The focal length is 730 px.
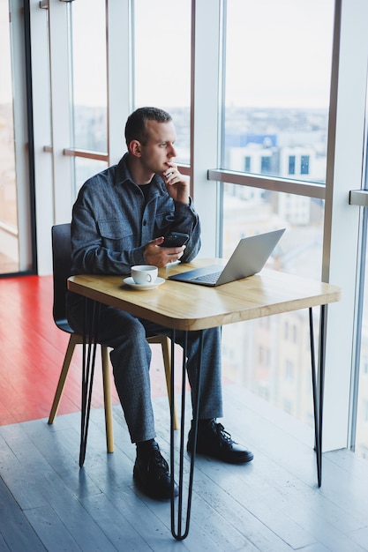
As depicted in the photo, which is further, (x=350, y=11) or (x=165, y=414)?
(x=165, y=414)

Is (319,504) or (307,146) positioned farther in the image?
(307,146)

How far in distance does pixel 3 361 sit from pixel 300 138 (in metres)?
1.97

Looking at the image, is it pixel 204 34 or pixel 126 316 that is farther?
pixel 204 34

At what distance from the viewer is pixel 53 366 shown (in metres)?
3.79

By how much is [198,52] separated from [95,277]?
55.8 inches

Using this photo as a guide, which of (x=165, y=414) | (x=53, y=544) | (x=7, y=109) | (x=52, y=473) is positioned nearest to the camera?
(x=53, y=544)

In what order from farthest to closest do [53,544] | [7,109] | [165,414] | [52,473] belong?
[7,109]
[165,414]
[52,473]
[53,544]

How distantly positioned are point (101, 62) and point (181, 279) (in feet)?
10.2

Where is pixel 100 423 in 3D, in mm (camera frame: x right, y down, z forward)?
(-351, 618, 3051)

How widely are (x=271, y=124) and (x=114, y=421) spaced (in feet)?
4.73

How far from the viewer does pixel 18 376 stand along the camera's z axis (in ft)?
11.9

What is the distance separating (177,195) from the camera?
9.05ft

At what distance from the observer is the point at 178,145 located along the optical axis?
3.92 m

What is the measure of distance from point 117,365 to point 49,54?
3712mm

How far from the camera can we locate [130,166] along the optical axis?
108 inches

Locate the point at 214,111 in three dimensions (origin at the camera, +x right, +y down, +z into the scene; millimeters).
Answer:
(144, -790, 3500)

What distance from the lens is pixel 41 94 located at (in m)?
5.81

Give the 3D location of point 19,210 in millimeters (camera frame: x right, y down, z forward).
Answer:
(-1336, -535, 5938)

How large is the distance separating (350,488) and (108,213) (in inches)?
50.4

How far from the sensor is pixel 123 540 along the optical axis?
2184 millimetres

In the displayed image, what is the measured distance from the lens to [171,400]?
220cm

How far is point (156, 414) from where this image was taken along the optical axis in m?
3.12
